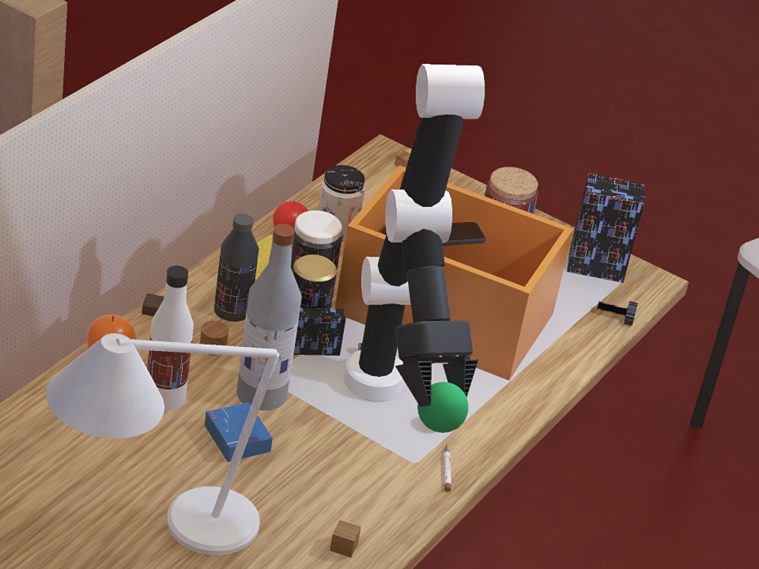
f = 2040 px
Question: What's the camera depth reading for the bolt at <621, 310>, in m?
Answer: 3.29 m.

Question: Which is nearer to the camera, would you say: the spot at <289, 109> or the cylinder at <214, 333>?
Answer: The cylinder at <214, 333>.

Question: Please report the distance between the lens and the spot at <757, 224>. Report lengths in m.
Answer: 5.00 m.

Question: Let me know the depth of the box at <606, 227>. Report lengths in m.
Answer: 3.34 m.

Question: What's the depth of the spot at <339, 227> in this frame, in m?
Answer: 3.16 m.

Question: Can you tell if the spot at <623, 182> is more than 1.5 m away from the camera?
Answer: Yep.

